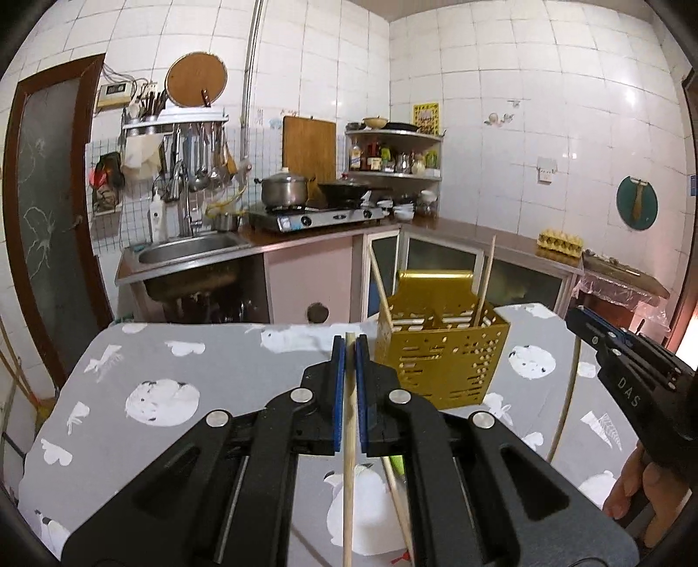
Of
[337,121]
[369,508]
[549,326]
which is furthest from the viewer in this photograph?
[337,121]

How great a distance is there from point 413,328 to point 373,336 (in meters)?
0.12

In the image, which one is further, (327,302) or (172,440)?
(327,302)

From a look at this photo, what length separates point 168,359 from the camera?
1.170 ft

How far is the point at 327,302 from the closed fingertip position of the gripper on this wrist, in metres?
1.34

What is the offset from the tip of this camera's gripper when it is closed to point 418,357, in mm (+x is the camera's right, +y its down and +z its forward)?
(75, 51, 147)

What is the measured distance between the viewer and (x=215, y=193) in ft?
4.29

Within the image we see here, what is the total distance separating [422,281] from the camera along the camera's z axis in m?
0.33

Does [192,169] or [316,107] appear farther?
[316,107]

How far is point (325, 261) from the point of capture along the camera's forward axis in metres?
1.36

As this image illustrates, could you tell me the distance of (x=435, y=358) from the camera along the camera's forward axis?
279mm

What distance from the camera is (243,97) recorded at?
1.24 metres

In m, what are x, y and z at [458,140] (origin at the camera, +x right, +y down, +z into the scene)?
(0.824, -1.033, 1.721)

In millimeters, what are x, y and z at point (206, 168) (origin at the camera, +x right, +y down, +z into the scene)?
(-762, -586, 1215)

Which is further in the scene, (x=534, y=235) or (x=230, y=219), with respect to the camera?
(x=534, y=235)

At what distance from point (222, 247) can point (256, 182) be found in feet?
1.43

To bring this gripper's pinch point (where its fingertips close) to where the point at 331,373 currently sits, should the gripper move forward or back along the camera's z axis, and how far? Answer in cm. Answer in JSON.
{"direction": "back", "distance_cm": 4.1}

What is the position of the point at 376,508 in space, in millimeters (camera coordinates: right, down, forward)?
(26, 220, 186)

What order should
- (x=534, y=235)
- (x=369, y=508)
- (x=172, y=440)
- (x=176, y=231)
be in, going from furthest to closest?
(x=534, y=235), (x=176, y=231), (x=172, y=440), (x=369, y=508)

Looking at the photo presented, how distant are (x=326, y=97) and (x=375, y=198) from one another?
92.6cm

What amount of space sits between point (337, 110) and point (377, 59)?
76.2cm

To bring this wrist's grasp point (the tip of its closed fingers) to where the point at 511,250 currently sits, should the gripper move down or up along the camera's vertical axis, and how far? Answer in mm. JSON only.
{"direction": "up", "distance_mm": 174}

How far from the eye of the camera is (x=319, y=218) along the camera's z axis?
127.9 centimetres

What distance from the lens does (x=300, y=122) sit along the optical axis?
1538mm

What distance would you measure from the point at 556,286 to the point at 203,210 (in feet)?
6.07

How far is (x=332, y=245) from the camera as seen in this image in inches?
53.68

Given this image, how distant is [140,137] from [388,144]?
5.565 feet
